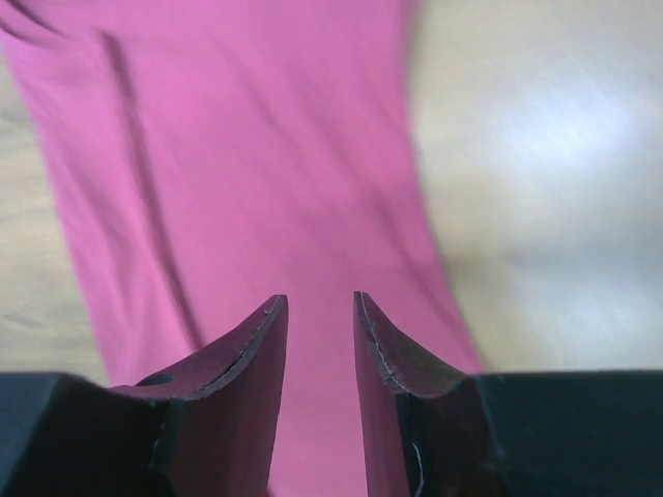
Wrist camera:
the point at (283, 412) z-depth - 0.26 m
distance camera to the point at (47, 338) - 0.32 m
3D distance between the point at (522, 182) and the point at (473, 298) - 0.06 m
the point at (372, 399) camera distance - 0.08 m
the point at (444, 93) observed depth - 0.20 m
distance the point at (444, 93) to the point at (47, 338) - 0.33 m
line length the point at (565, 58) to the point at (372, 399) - 0.18 m
